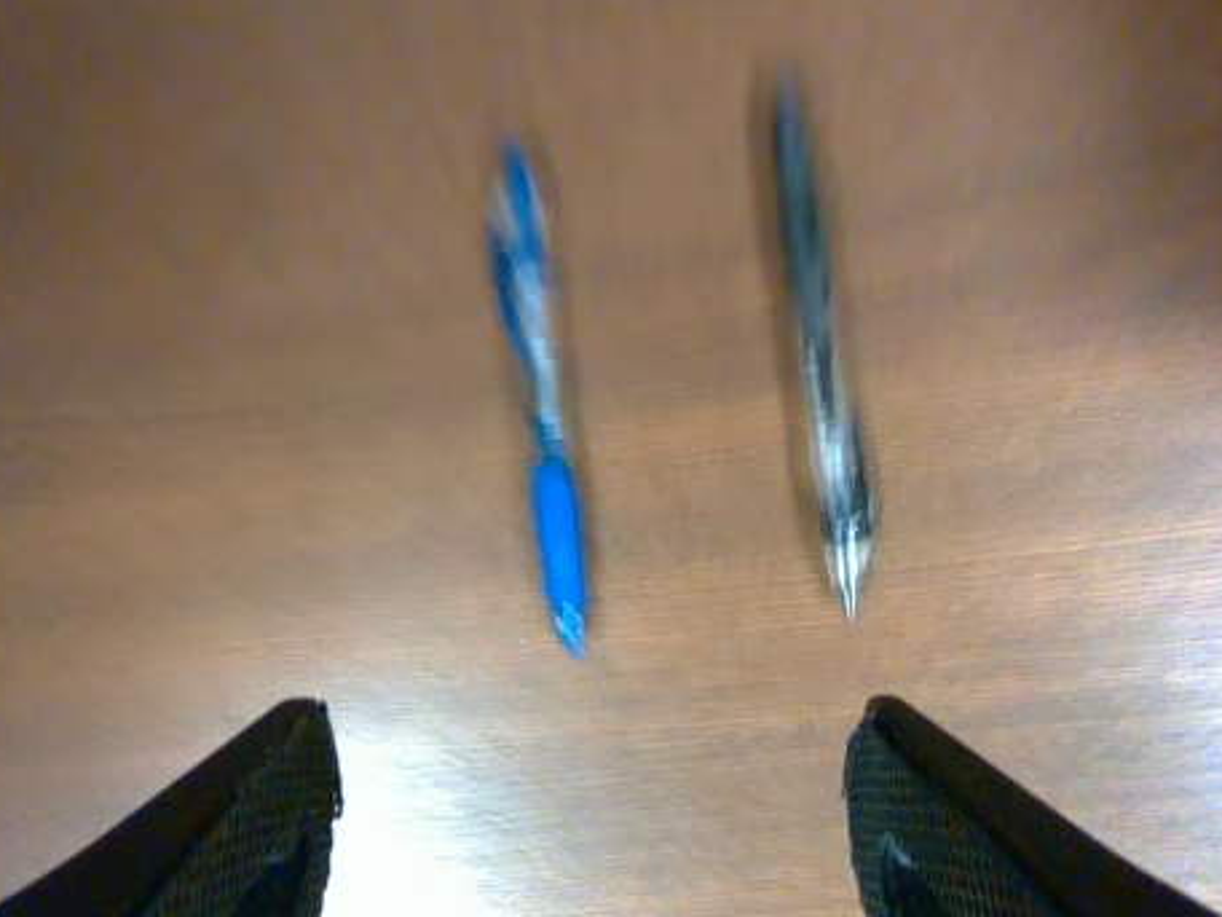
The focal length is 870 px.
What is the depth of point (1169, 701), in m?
0.23
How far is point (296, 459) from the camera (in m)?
0.27
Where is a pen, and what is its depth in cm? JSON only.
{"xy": [518, 218], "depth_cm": 24.3}
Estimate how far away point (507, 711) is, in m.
0.27
